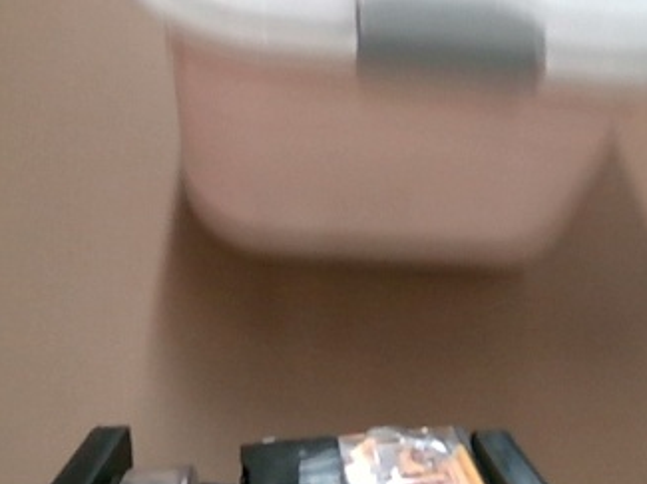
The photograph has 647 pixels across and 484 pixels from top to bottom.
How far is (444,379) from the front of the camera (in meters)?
0.343

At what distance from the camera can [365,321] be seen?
359 millimetres

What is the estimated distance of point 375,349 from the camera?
349 mm

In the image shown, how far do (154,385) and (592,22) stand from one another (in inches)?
8.81

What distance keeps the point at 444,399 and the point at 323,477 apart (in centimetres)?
21.6

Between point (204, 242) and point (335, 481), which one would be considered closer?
point (335, 481)

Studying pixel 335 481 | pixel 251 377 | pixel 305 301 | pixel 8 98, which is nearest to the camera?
pixel 335 481

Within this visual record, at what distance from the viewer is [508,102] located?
0.912 feet

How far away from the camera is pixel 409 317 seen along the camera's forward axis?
363 mm

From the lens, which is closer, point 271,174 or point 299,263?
point 271,174

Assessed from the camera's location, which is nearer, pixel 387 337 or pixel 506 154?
pixel 506 154

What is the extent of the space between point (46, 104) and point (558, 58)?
0.296 metres

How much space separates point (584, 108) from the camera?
0.290 meters

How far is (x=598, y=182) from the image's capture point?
44.2 cm

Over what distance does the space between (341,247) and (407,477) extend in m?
0.247

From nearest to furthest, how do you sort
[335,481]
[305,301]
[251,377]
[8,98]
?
[335,481]
[251,377]
[305,301]
[8,98]

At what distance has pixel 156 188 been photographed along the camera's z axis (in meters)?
0.402

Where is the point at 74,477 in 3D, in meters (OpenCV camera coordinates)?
(-0.043, 0.041, 0.141)

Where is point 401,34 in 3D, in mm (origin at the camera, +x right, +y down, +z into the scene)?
(26, -69, 252)

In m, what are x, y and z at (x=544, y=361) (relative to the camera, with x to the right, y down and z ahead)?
(0.101, 0.054, 0.354)

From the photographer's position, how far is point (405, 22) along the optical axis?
0.827ft

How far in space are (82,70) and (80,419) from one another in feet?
0.761

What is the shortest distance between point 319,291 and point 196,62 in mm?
133
